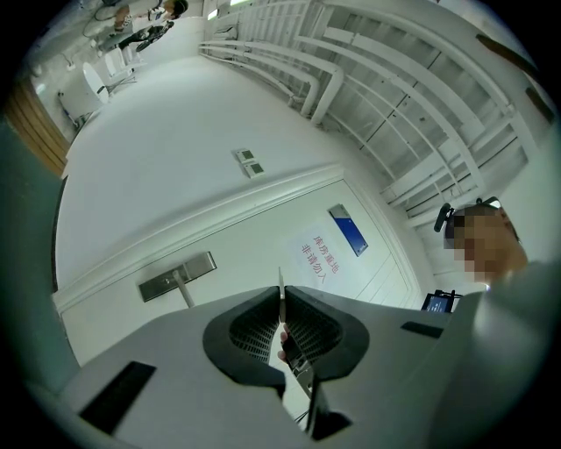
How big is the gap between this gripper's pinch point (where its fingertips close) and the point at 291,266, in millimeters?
434

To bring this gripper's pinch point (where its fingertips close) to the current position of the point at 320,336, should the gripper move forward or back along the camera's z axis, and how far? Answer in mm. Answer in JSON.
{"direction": "back", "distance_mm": 49}

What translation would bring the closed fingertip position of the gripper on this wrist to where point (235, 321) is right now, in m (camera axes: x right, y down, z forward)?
(-0.030, -0.004, -0.054)

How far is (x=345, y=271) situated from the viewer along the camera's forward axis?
0.572 m

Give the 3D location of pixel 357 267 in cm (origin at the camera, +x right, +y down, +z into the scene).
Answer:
(39.1, 22.6, 59.4)

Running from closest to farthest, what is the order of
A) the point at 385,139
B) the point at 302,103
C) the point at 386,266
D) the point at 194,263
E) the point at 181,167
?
1. the point at 194,263
2. the point at 181,167
3. the point at 386,266
4. the point at 385,139
5. the point at 302,103

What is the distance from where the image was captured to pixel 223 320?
0.055 m

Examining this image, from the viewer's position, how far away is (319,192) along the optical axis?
0.711m

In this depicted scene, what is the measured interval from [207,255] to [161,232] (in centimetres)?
21.6

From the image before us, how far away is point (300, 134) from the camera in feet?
2.907

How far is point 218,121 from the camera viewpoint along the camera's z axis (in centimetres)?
75.2

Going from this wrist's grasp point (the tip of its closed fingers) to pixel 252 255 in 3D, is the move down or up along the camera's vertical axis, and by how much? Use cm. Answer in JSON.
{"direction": "down", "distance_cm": 7.4}

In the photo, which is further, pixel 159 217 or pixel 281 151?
pixel 281 151

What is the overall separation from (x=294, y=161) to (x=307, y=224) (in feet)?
1.300

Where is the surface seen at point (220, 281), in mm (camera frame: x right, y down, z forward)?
(-217, 216, 441)

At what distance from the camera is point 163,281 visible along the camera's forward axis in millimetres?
374

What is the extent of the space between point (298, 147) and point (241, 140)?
36.9 centimetres

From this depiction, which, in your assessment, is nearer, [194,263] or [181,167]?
[194,263]

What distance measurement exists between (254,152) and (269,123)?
38.4cm

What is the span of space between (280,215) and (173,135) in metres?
0.866

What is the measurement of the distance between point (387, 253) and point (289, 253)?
2.144 ft

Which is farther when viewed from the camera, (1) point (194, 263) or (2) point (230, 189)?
(2) point (230, 189)

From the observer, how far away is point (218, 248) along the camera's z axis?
1.581 ft

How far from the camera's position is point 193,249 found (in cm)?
45.3

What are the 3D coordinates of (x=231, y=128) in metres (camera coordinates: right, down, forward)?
(-0.316, -0.631, 0.745)

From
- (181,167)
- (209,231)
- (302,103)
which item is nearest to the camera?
(209,231)

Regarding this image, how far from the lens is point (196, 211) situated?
1.611 ft
